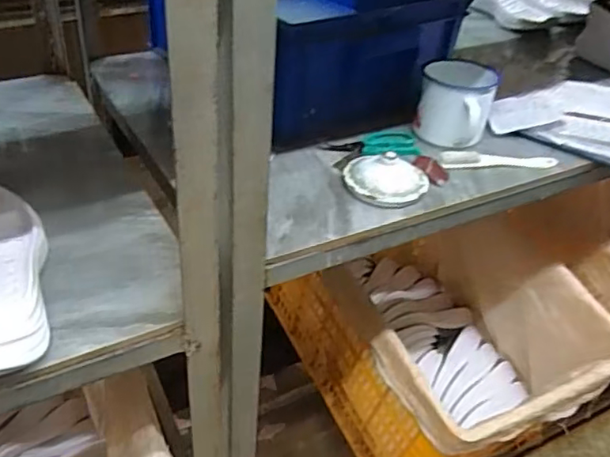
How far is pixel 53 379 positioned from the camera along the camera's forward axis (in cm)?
50.6

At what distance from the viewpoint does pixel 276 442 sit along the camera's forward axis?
5.128 feet

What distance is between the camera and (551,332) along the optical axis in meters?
1.385

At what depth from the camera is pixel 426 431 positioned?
3.542ft

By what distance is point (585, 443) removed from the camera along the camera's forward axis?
162.8 cm

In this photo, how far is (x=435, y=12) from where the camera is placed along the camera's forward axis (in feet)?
2.824

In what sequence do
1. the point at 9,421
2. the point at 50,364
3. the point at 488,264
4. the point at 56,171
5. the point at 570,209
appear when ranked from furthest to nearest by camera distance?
1. the point at 570,209
2. the point at 488,264
3. the point at 9,421
4. the point at 56,171
5. the point at 50,364

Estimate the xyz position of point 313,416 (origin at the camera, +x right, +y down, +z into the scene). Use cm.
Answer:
(2.1, 49.6, 156.1)

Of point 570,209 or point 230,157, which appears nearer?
point 230,157

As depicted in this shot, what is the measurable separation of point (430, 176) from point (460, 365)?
809 millimetres

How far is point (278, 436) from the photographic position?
1.566m

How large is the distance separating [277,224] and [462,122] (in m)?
0.314

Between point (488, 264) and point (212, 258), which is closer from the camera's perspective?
point (212, 258)

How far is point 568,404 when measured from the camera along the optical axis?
1150 millimetres

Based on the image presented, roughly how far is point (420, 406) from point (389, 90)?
56.1 centimetres

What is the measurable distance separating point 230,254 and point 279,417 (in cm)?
109.4

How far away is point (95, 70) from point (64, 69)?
2.10 inches

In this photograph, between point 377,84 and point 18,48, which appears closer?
point 377,84

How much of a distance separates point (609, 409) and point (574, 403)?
0.675 meters

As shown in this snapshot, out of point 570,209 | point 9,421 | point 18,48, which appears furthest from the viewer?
point 570,209

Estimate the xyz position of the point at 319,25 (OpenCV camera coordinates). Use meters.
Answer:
(0.017, -0.255, 0.736)

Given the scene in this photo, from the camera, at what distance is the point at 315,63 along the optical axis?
30.79 inches

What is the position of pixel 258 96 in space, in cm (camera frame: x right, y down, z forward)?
(-3.9, -11.1, 48.9)
